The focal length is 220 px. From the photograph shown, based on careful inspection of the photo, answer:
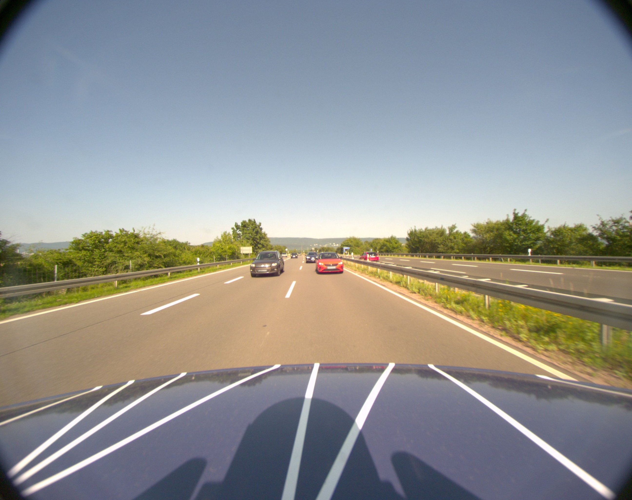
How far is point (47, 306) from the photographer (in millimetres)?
7719

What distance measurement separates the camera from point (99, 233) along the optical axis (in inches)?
580

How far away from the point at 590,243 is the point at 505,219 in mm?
8673

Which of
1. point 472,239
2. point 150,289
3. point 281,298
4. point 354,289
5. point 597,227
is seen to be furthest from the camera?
point 472,239

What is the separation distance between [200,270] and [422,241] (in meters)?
39.4

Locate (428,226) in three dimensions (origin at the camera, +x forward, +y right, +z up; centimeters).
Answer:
(4010, 2012, 470)

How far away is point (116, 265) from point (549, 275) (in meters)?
25.8

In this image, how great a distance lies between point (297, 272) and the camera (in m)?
17.7

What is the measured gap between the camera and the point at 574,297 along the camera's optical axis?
770 cm

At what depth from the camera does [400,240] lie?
63.7 m

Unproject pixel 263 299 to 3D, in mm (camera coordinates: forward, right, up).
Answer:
(7914, -1928, -1665)

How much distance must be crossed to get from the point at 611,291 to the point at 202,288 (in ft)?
55.5

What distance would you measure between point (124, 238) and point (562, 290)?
78.7ft

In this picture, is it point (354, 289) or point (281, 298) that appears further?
point (354, 289)

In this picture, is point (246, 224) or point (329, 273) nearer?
point (329, 273)

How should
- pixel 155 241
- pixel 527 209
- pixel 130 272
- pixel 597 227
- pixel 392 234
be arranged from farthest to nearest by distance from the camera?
pixel 392 234 > pixel 527 209 > pixel 597 227 > pixel 155 241 > pixel 130 272

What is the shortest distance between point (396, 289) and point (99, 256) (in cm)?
1762

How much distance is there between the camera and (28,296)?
7131 mm

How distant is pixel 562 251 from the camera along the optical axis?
2100 cm

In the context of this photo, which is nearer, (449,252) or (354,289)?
(354,289)

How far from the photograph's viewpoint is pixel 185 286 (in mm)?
11965

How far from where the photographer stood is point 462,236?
121 feet

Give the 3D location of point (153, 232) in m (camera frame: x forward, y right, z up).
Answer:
(15.73, -11.64, 1.45)
